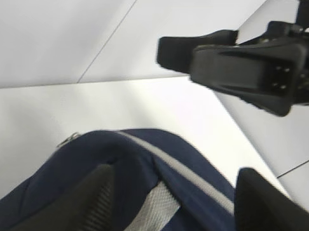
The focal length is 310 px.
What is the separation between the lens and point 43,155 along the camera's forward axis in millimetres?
408

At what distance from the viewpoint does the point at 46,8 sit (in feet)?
1.179

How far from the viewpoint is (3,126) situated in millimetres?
402

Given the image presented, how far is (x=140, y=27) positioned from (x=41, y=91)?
0.580ft

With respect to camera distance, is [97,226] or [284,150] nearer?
[97,226]

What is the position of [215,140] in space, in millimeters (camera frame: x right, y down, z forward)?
(129, 53, 650)

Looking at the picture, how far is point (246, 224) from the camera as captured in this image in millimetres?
104

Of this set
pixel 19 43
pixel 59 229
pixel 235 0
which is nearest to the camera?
pixel 59 229

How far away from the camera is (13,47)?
38.3 cm

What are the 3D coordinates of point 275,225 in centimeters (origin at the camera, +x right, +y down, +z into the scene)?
(3.2, 2.9, 8.1)

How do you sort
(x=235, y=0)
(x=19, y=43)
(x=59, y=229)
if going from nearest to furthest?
(x=59, y=229), (x=19, y=43), (x=235, y=0)

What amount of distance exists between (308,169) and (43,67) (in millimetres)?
574

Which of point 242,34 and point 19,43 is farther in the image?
point 242,34

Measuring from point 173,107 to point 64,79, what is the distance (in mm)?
233

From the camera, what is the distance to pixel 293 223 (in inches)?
3.03

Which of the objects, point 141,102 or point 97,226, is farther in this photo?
point 141,102

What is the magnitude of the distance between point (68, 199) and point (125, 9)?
38.6cm

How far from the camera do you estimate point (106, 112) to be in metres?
0.517

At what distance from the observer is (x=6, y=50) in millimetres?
381

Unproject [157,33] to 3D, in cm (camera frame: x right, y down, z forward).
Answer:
(0.5, -13.8, 52.9)

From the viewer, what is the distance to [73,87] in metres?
0.514

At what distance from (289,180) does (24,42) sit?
0.614 metres

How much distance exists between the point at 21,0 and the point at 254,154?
56.7 cm
